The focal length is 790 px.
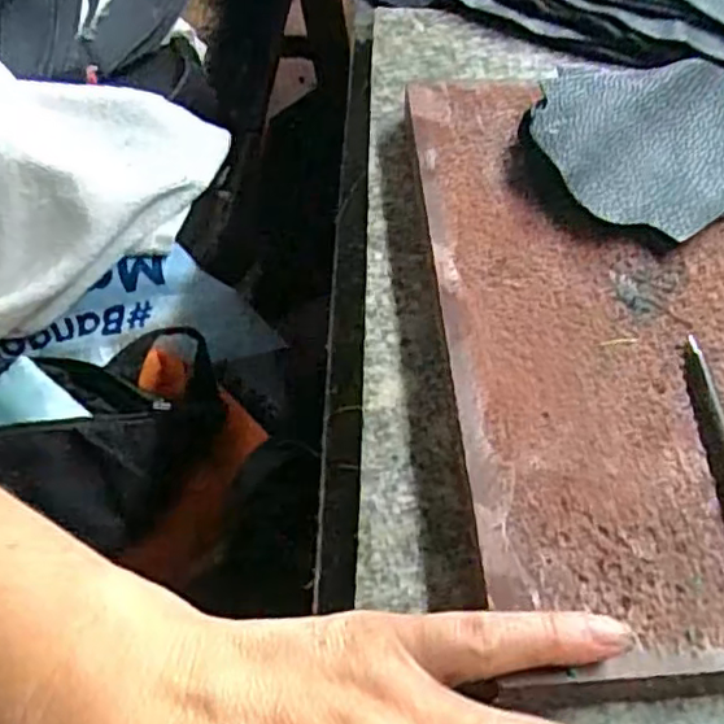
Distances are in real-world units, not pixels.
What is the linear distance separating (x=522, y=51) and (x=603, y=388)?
25.0cm

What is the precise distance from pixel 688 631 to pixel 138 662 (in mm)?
147

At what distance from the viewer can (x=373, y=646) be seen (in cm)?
21.2

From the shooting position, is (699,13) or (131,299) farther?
(131,299)

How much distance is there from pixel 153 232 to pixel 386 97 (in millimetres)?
239

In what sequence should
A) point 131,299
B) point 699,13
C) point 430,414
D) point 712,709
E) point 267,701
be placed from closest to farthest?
point 267,701
point 712,709
point 430,414
point 699,13
point 131,299

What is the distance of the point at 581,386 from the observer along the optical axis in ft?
0.881

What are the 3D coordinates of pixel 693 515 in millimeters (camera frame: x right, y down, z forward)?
(101, 47, 239)

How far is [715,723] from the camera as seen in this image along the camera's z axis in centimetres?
22.4

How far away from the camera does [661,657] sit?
0.700 ft

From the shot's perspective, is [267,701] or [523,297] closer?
[267,701]

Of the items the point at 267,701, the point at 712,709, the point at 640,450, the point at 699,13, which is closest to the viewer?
the point at 267,701

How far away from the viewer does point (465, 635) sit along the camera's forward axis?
207mm

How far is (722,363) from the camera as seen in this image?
10.83 inches

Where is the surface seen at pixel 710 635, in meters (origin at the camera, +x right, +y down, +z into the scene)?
(0.096, 0.075, 0.217)

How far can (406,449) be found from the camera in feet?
0.912

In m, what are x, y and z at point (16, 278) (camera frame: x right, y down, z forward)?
(-0.251, -0.061, 0.583)

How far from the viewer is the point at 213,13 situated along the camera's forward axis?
1.021 m

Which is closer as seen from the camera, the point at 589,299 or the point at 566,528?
the point at 566,528

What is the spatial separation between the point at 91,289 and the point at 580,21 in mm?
390

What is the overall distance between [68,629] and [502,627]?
4.37 inches

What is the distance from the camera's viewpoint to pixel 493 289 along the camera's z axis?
0.969ft

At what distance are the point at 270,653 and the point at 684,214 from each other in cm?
22.7
